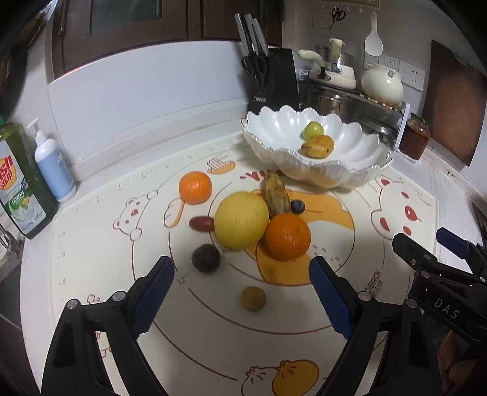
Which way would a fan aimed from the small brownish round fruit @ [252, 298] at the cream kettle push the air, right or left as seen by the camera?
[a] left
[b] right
[b]
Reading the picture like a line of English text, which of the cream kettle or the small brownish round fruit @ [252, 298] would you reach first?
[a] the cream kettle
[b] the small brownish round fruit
[b]
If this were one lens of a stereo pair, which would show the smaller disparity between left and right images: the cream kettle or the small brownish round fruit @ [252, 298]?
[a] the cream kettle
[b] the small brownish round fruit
[a]
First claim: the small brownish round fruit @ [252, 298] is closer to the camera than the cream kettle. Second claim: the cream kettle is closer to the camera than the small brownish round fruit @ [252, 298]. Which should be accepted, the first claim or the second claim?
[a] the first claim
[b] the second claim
[a]
